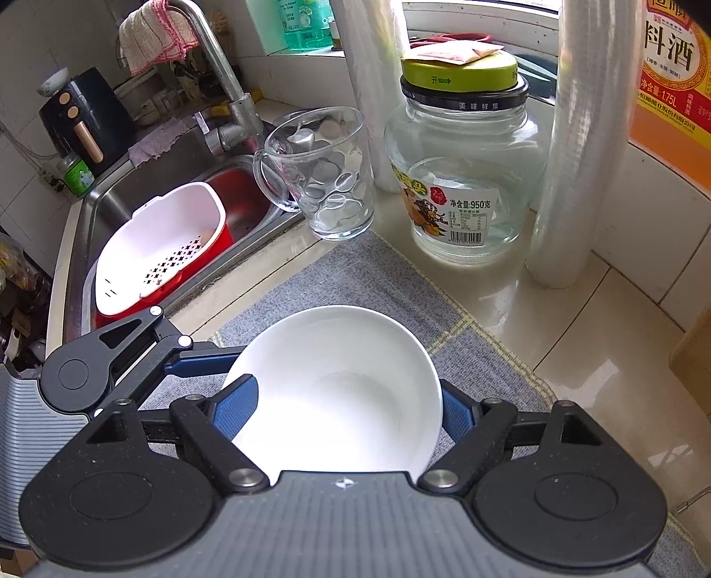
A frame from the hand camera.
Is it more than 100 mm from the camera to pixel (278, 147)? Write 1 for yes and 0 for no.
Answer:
1
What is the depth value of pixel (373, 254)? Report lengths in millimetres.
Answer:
267 mm.
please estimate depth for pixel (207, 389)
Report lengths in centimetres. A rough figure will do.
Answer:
23 cm.
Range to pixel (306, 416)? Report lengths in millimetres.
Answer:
151 mm.
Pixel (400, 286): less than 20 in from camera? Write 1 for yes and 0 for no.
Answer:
1
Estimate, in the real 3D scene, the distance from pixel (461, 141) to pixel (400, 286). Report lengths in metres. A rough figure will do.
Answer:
0.12 m.
